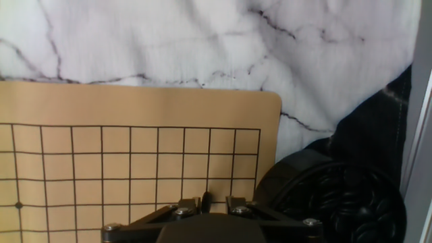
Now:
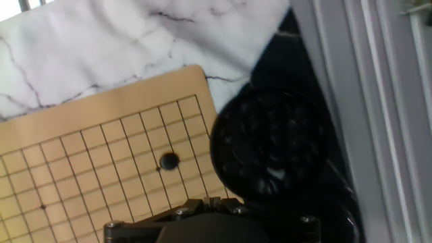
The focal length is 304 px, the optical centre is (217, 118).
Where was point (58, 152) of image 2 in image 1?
[62, 144]
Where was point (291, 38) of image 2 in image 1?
[395, 102]
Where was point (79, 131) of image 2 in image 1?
[100, 126]
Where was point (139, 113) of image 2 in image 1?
[184, 128]
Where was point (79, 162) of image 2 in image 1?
[86, 165]
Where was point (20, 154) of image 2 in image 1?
[10, 131]
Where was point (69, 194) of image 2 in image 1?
[60, 203]
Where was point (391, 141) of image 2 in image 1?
out of view
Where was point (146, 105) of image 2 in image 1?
[197, 122]
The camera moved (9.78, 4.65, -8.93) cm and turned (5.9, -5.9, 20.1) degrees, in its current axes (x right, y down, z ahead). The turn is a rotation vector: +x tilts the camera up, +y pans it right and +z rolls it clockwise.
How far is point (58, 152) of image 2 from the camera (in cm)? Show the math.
In image 1: (62, 144)
Lens distortion: small
Corrected for the turn = (62, 144) rotated by (-5.9, 5.9, -20.1) degrees = (119, 219)
Shift in y = 219 - 152 = 67 px
Pixels from centre = 219 - 118 = 101 px
Depth = (focal length × move down - pixels from centre × move ahead) / shift = (304 × 4.65 - 101 × (-8.93)) / 67 = (1413.6 - (-901.93)) / 67 = 2315.53 / 67 = 34.6 cm
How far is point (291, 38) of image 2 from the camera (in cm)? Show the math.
In image 1: (395, 102)
Lens distortion: small
Corrected for the turn = (395, 102) rotated by (-5.9, 5.9, -20.1) degrees = (425, 63)
Shift in x = 425 - 291 = 134 px
Pixels from centre = 425 - 217 = 208 px
Depth = (focal length × move right - pixels from centre × move ahead) / shift = (304 × 9.78 - 208 × (-8.93)) / 134 = (2973.12 - (-1857.44)) / 134 = 4830.56 / 134 = 36.0 cm
